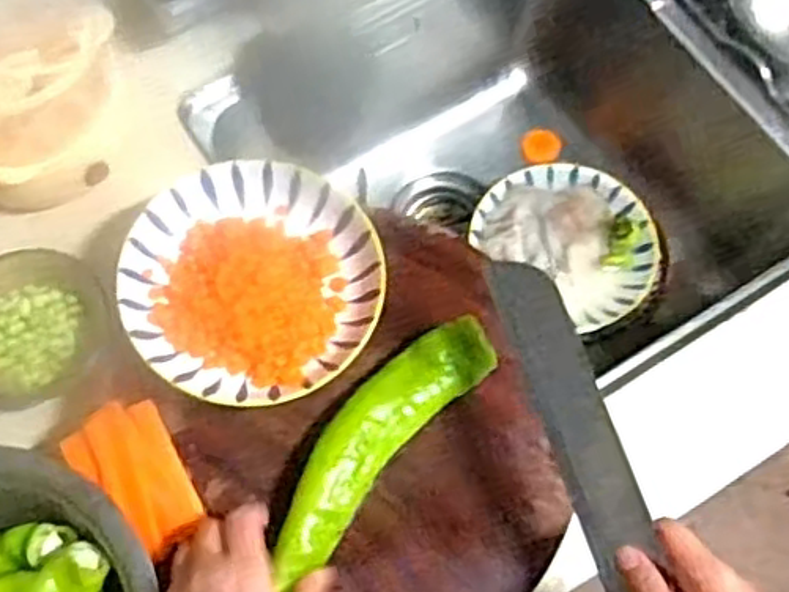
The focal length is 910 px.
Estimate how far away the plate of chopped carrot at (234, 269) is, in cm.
62.6
